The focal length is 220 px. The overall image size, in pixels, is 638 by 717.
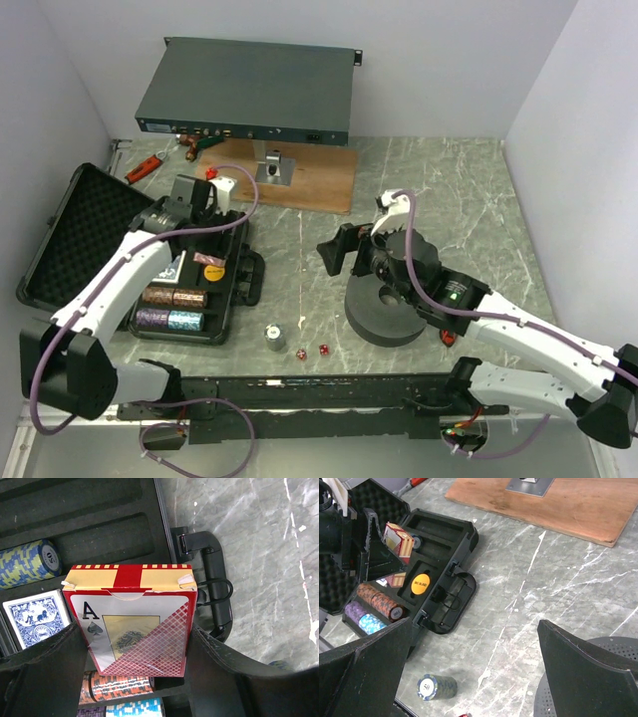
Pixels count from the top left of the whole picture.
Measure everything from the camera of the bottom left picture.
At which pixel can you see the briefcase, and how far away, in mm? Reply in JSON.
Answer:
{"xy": [61, 507], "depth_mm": 225}

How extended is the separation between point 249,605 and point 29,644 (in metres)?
0.270

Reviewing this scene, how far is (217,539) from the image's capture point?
24.8cm

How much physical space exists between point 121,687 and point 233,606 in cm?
17.0

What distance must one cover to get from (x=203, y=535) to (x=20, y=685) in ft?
0.710

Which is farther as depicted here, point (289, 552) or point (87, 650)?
point (289, 552)

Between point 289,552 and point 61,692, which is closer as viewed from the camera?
point 61,692

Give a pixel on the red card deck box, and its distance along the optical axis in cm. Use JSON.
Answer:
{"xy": [134, 619], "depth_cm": 11.5}

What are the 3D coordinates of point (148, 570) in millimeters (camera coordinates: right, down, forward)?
(-6, -14, 110)

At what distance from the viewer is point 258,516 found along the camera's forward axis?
0.256 metres

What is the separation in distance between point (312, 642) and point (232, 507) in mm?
206

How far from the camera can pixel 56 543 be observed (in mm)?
232

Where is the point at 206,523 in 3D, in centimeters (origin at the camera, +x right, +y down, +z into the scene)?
(5.5, -8.8, 25.8)

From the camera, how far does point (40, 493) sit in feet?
0.721

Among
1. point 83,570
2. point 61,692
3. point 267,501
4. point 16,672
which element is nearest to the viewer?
point 16,672

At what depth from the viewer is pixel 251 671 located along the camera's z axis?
64 mm

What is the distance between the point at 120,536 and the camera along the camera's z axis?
0.758 ft

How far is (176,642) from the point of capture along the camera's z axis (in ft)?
0.419

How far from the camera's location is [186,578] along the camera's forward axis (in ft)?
0.341
